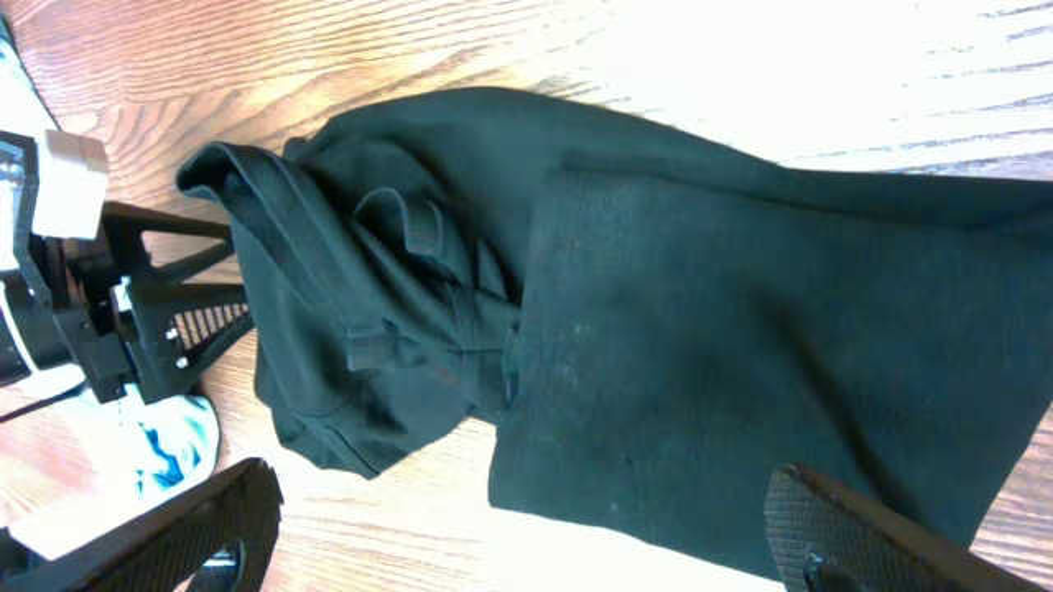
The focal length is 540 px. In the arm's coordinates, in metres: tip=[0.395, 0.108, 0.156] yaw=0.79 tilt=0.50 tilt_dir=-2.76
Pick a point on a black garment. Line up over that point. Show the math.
Black garment: pixel (708, 314)
Going straight down, the gripper lands at: (681, 305)
Gap right in the image ≈ 0.011 m
Gap up in the image ≈ -0.002 m
Image right, in the arm's axes = (cos(yaw), sin(yaw)) = (cos(0.79), sin(0.79)) = (0.704, 0.710)
Image up, in the arm's axes = (-sin(yaw), cos(yaw)) = (-0.710, 0.704)
Move = gap right × image right + gap up × image up = 0.011 × (0.704, 0.710) + (-0.002) × (-0.710, 0.704) = (0.009, 0.006) m
Target = tip + move = (0.395, 0.108) + (0.009, 0.006) = (0.404, 0.114) m
Length of the move = √(0.009² + 0.006²) = 0.011 m
Lined up before moving (within 0.02 m)? 0.011 < 0.02, so yes
